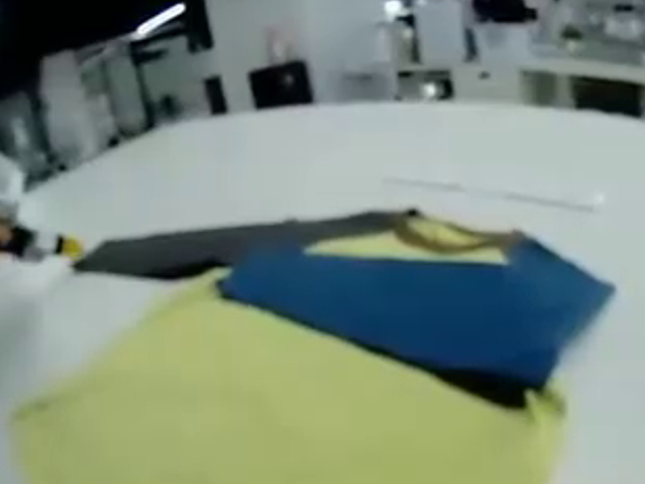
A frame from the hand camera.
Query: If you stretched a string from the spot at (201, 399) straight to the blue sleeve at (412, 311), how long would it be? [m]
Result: The distance is about 0.163 metres.
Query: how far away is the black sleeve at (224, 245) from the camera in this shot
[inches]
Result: It's roughly 19.6 inches from the lens.
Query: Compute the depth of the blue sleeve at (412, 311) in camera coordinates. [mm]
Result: It's 313 millimetres away.
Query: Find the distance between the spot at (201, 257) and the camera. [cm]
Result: I'd estimate 47.6 centimetres.
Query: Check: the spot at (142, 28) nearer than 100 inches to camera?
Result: Nope
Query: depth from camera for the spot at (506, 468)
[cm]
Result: It's about 18.3 centimetres away.
